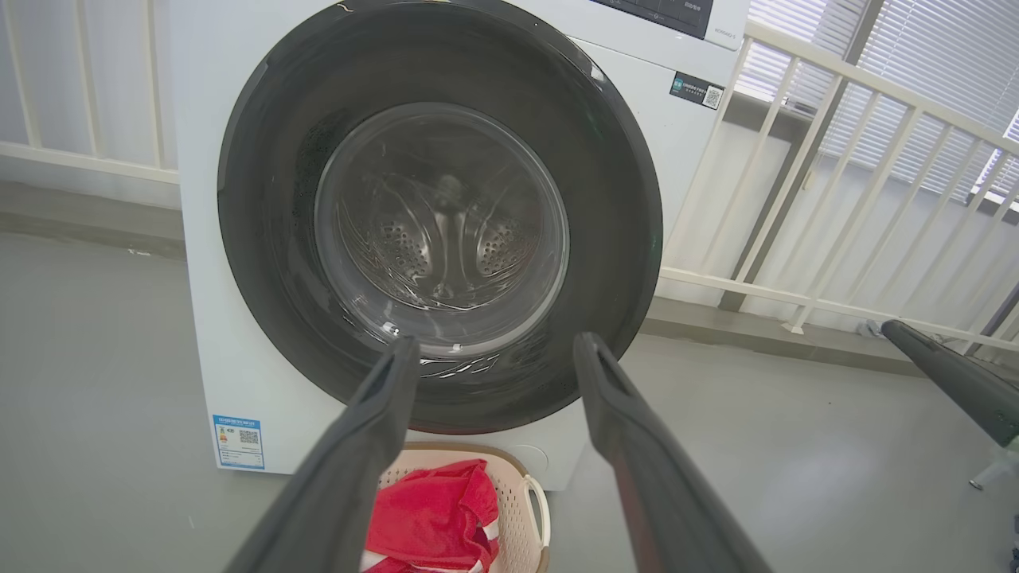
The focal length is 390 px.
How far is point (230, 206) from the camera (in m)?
0.41
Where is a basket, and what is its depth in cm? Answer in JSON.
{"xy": [430, 452], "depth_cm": 58.4}
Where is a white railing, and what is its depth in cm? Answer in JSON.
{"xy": [805, 297], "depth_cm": 161.8}
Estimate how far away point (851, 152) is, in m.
1.41
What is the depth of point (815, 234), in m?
1.57
